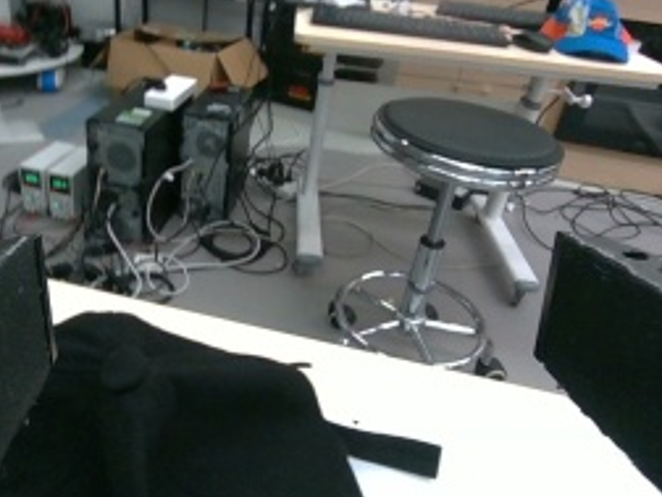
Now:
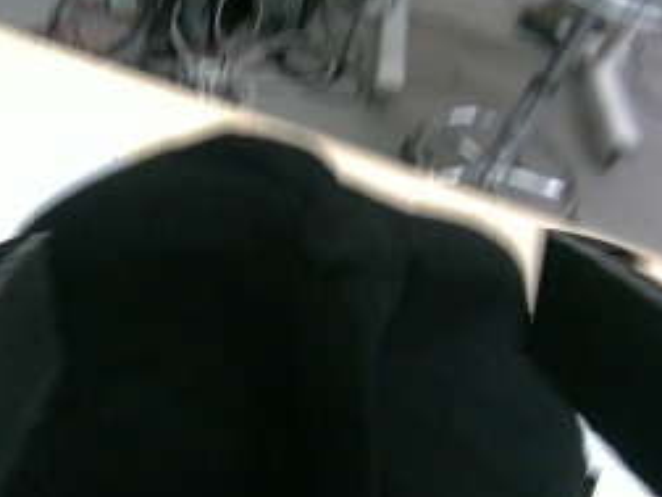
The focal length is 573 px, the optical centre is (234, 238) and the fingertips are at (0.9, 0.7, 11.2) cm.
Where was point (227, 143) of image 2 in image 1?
[78, 319]
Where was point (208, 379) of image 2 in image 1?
[57, 484]
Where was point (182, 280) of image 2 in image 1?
[38, 416]
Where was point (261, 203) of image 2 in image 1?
[86, 358]
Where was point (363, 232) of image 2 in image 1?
[135, 365]
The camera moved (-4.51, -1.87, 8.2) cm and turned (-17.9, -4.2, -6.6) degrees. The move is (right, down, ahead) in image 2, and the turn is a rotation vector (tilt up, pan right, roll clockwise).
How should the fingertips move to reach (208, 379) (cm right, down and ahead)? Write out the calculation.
In image 1: (57, 484)
Lens distortion: small
With the camera's turn undone = (57, 484) rotated by (17.9, 4.2, 6.6) degrees = (98, 272)
Shift in x = 98 - 208 = -110 px
Pixels from centre = 98 - 234 = -136 px
Depth = (focal length * move right - pixels from centre * move ahead) / shift = (573 * (-4.51) - (-136) * 8.2) / (-110) = (-2584.23 - (-1115.2)) / (-110) = -1469.03 / (-110) = 13.4 cm
Right of the camera = (x - centre x) * depth / focal length = (208 - 234) * 13.4 / 573 = -0.6 cm
Down from the camera = (y - centre y) * depth / focal length = (379 - 238) * 13.4 / 573 = 3.3 cm
From the fingertips = (right, down, depth) - fingertips = (-0.6, 3.3, 13.4) - (0.9, 0.7, 11.2) = (-1.5, 2.6, 2.2) cm
Would the fingertips close on that exact spot? no
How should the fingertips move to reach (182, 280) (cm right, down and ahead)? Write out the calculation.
In image 1: (38, 416)
Lens distortion: small
With the camera's turn undone = (38, 416) rotated by (17.9, 4.2, 6.6) degrees = (83, 210)
Shift in x = 83 - 182 = -99 px
Pixels from centre = 83 - 234 = -151 px
Depth = (focal length * move right - pixels from centre * move ahead) / shift = (573 * (-4.51) - (-151) * 8.2) / (-99) = (-2584.23 - (-1238.2)) / (-99) = -1346.03 / (-99) = 13.6 cm
Right of the camera = (x - centre x) * depth / focal length = (182 - 234) * 13.6 / 573 = -1.2 cm
Down from the camera = (y - centre y) * depth / focal length = (280 - 238) * 13.6 / 573 = 1.0 cm
From the fingertips = (right, down, depth) - fingertips = (-1.2, 1.0, 13.6) - (0.9, 0.7, 11.2) = (-2.1, 0.3, 2.4) cm
Would the fingertips close on that exact spot? no
